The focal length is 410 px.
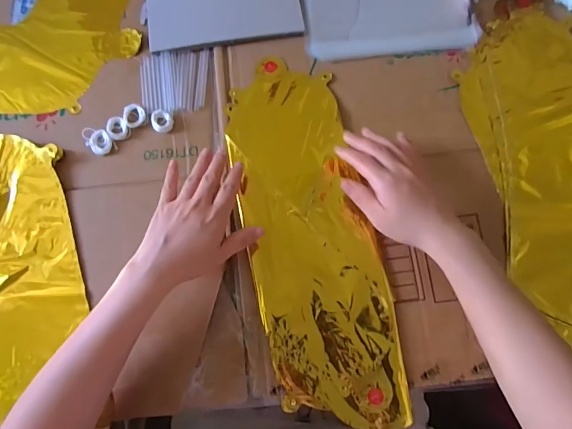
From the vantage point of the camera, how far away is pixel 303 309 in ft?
1.41

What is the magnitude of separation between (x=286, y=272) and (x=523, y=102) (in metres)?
0.35

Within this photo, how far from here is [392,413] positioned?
1.325 ft

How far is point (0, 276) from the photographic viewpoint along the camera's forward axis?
1.446 ft

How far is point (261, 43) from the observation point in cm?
52.6

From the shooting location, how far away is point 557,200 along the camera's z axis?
1.501 feet

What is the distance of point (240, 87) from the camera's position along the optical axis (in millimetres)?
503

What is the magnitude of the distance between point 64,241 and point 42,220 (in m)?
0.03

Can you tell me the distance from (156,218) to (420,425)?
17.76 inches

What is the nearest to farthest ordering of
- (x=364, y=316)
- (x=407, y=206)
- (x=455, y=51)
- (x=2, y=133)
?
(x=407, y=206) → (x=364, y=316) → (x=2, y=133) → (x=455, y=51)

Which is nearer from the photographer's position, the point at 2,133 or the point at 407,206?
the point at 407,206

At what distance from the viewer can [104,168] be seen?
47.3 centimetres

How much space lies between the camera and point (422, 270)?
1.462 ft

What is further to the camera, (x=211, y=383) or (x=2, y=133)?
(x=2, y=133)

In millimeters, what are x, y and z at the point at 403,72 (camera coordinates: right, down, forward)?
(145, -176, 515)

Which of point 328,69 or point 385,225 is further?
point 328,69

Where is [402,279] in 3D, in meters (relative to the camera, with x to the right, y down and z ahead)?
(0.126, 0.070, 0.443)

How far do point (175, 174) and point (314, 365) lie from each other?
249 mm

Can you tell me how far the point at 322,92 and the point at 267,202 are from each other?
154 millimetres

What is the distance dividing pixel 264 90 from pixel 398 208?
0.742ft

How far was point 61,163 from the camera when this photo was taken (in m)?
0.47

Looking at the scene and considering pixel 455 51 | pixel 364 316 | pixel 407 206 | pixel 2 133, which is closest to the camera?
pixel 407 206

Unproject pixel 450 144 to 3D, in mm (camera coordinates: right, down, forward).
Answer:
(191, -81, 481)
